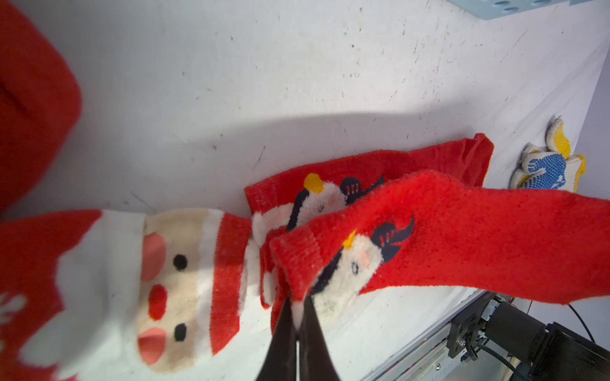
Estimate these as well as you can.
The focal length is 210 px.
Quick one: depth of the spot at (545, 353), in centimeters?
28.5 cm.

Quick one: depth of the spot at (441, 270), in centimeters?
15.4 cm.

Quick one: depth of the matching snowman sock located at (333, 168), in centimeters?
12.9 cm.

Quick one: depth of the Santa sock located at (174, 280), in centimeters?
10.2 cm.

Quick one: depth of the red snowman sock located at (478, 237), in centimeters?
14.4 cm.

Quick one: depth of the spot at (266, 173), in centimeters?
11.6 cm.

